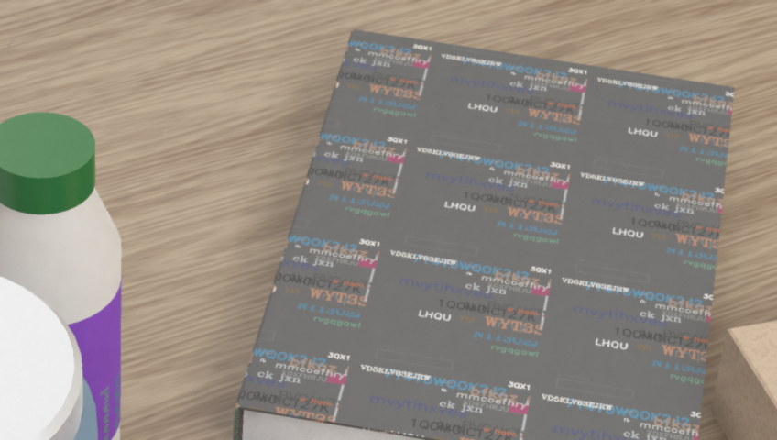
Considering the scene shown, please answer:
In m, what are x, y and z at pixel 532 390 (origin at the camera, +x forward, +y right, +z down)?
(0.811, 0.045, 0.053)

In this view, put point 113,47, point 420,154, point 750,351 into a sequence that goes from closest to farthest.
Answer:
point 750,351 → point 420,154 → point 113,47

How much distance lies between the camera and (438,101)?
925 mm

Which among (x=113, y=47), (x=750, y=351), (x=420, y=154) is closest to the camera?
(x=750, y=351)

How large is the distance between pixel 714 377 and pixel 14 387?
0.289 m

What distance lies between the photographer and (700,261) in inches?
34.07

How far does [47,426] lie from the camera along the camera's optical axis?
0.626 meters

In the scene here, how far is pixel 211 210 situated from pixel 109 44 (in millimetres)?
103

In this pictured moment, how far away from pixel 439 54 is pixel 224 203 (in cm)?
10.5

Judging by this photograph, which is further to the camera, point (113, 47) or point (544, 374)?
point (113, 47)

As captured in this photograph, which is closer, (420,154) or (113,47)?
(420,154)

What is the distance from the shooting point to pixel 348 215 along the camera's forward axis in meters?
0.871

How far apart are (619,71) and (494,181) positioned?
0.083 meters

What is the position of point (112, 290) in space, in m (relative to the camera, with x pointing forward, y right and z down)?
(0.747, -0.079, 0.020)

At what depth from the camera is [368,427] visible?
31.22 inches

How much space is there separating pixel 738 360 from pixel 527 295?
0.251 ft

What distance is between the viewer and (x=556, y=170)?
898mm

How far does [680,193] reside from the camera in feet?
2.930

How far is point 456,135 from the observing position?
91.0 centimetres

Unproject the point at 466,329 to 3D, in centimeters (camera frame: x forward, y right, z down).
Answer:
(83.1, 2.5, 3.5)

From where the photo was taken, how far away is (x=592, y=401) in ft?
2.653

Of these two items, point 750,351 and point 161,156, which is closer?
point 750,351

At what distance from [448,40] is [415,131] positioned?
0.083 meters
